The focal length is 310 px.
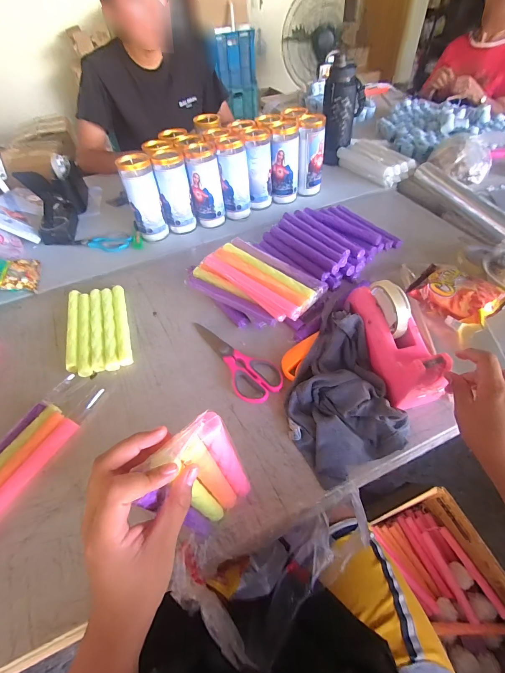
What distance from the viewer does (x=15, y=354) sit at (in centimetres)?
55.5

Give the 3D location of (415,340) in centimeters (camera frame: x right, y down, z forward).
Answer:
(23.5, 0.6, 44.7)

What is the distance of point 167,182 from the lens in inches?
27.61

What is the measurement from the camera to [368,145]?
36.15 inches

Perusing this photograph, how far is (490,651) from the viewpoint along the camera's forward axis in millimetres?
718

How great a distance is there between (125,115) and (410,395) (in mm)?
1178

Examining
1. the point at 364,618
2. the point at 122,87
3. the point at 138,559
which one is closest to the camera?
the point at 138,559

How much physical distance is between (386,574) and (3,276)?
86.2 centimetres

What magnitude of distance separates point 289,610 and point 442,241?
2.436 feet

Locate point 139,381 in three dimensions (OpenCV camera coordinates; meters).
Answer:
(-0.185, 0.073, 0.508)

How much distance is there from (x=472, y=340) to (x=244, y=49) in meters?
2.34

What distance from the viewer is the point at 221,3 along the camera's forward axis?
1775mm

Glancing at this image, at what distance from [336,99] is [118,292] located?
78.1 centimetres

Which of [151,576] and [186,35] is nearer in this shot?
[151,576]

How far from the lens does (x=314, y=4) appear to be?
195.7cm

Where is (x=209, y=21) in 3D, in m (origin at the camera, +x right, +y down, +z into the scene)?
(-0.255, -1.851, 1.824)

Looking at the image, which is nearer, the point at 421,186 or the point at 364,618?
the point at 364,618

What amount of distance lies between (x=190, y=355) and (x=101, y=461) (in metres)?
0.32

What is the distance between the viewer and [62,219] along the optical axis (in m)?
0.79

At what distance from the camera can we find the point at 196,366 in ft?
1.71

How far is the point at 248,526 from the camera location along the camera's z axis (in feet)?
1.24

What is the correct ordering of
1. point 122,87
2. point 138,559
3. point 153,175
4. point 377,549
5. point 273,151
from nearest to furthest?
point 138,559 → point 377,549 → point 153,175 → point 273,151 → point 122,87

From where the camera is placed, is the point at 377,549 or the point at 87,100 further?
the point at 87,100
